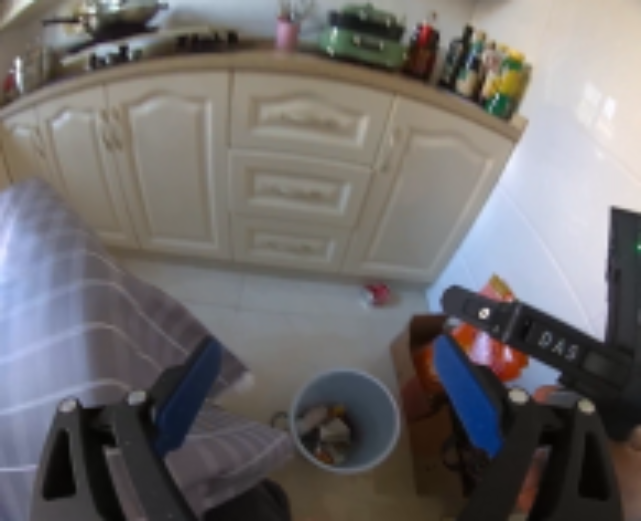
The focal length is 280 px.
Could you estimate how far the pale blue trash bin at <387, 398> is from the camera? ~57.2 centimetres
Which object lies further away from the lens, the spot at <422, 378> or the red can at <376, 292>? The red can at <376, 292>
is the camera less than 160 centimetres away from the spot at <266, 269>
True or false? True
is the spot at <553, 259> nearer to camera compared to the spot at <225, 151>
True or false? True
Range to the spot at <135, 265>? ~98.3 centimetres
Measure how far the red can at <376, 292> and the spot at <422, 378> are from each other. ~40.0 centimetres
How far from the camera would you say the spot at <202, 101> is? ~57.8 centimetres
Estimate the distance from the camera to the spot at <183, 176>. ~73.9 centimetres
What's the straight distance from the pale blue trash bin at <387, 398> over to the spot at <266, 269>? ~66.4 centimetres
